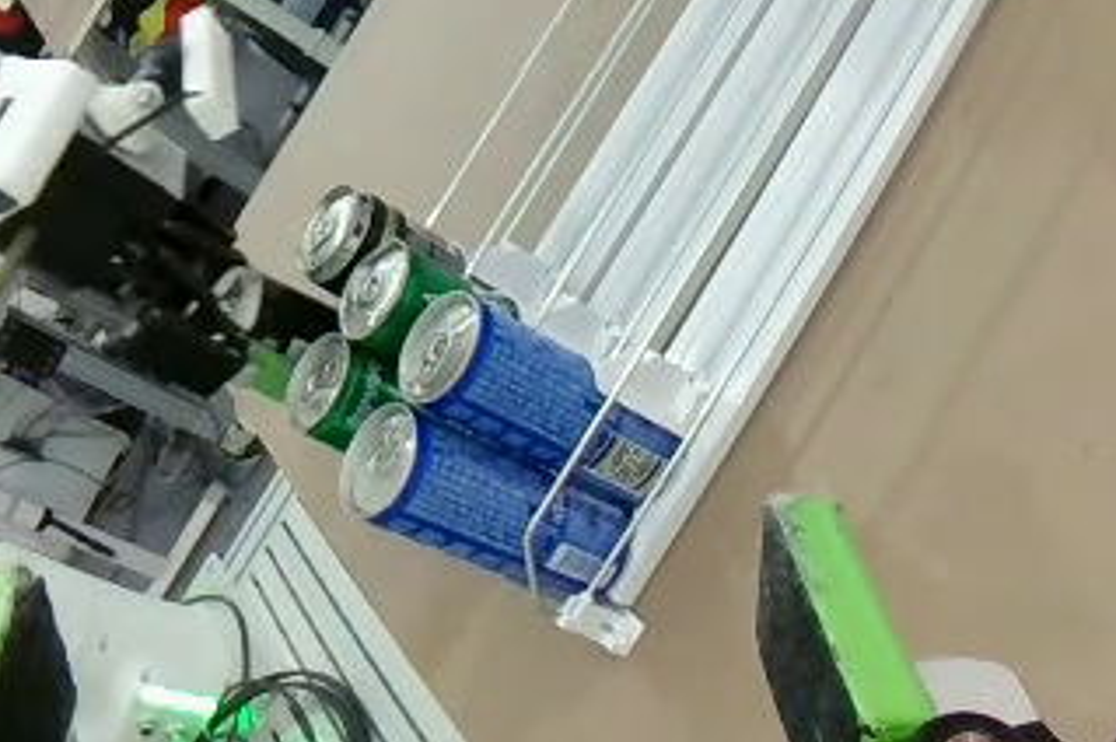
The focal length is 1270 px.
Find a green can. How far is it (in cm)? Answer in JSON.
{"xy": [341, 386], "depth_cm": 58.1}
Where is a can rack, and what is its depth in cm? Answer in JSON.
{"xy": [715, 166], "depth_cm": 67.0}
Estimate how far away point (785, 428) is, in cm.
55.5
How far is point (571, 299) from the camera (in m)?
0.705
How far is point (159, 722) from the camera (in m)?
1.002
